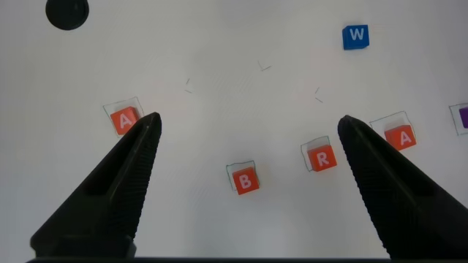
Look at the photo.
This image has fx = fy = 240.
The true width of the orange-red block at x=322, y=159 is 1.3 inches.
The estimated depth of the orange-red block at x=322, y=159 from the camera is 12.5 inches.
